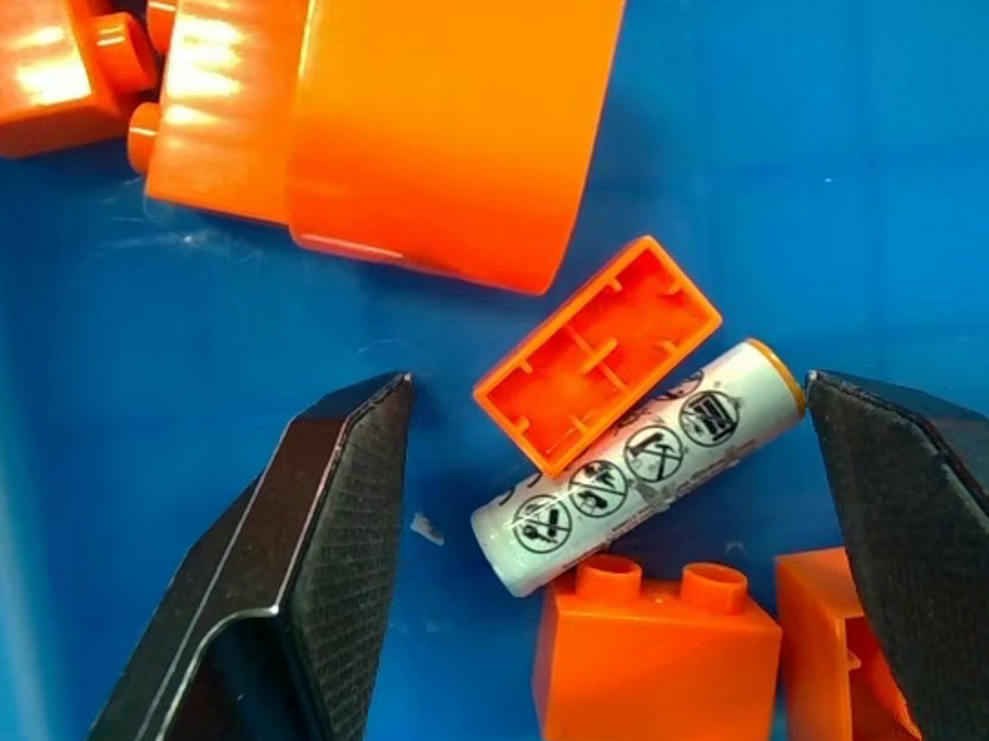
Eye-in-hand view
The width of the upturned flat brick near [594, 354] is 1.6 cm.
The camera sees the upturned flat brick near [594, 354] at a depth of 9.9 cm.
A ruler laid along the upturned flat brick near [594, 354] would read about 3.2 cm.
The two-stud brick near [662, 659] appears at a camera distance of 9.8 cm.
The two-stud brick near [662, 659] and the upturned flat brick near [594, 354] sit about 4.3 cm from each other.
